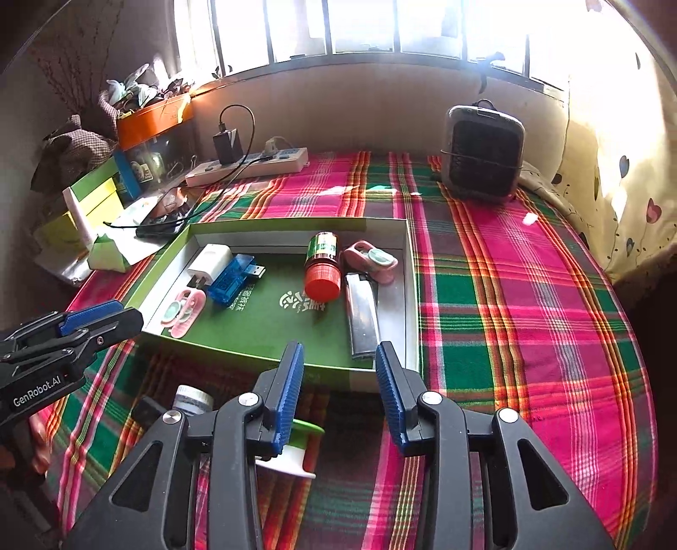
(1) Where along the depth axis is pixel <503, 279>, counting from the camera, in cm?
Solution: 21.5 cm.
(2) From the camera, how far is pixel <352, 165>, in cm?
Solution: 43.0 cm.
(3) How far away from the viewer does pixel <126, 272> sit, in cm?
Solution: 27.5 cm.
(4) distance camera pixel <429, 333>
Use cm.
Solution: 18.5 cm.
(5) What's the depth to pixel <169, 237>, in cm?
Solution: 30.3 cm.
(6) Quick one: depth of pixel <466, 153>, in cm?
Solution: 28.5 cm.
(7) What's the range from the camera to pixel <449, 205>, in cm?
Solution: 31.0 cm.
